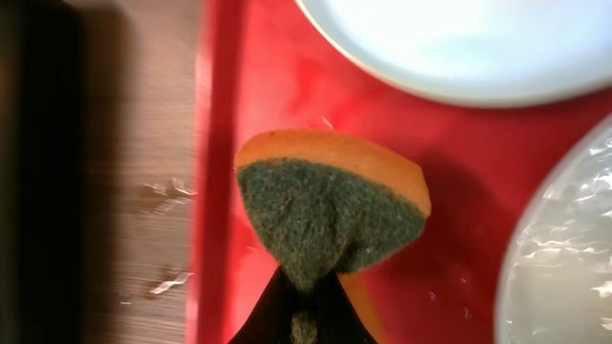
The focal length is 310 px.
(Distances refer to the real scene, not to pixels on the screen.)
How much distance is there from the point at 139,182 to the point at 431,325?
179mm

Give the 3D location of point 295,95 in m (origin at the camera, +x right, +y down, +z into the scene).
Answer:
(-0.006, -0.040, 0.158)

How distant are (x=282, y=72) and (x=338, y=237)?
0.347 feet

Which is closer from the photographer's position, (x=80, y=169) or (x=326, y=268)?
(x=326, y=268)

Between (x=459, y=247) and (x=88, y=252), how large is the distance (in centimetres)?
21.9

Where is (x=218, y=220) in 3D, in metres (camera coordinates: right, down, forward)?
(-0.048, 0.026, 0.168)

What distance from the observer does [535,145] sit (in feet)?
0.44

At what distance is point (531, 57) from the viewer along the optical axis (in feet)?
0.41

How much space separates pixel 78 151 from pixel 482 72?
22.4 cm

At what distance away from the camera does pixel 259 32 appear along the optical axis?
0.16 metres

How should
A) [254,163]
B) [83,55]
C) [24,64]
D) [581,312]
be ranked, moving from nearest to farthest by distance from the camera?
[254,163] < [581,312] < [24,64] < [83,55]

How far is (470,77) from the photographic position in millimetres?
132

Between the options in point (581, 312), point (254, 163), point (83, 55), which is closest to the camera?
point (254, 163)

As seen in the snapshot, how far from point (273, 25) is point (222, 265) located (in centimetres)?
13.1

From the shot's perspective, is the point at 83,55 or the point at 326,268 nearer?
the point at 326,268

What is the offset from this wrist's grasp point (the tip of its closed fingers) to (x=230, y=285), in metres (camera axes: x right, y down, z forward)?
(-0.042, 0.029, 0.078)

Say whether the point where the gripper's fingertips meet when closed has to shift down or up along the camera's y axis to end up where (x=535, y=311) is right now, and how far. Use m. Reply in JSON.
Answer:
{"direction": "down", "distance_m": 0.028}

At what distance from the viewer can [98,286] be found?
0.20 metres

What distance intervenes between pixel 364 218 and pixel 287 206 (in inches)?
0.82

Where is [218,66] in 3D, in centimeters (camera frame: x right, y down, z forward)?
(-4.5, -5.4, 15.8)

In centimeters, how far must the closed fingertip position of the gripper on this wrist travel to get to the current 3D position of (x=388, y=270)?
7.3

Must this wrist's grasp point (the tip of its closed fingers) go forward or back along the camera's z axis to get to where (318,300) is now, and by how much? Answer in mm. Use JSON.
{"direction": "back", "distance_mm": 24}

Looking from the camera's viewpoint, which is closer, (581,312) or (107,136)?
(581,312)

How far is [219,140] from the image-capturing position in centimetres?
16.3

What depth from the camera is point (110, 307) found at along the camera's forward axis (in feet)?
0.64

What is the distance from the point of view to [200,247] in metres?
0.16

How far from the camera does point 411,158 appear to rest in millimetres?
147
